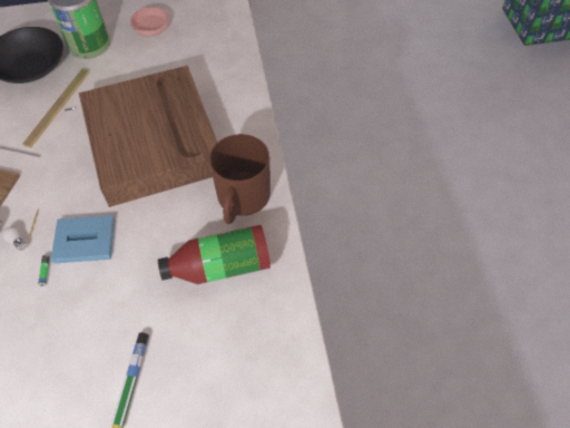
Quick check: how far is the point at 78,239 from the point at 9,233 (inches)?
4 in

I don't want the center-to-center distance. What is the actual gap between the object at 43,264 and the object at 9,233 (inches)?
1 in

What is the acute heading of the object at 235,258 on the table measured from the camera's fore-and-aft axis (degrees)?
77°

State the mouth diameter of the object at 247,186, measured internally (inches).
3 in

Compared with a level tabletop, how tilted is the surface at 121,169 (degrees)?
0°

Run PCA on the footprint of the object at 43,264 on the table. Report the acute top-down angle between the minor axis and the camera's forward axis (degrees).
84°

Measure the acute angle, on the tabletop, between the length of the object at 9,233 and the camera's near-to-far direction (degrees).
45°

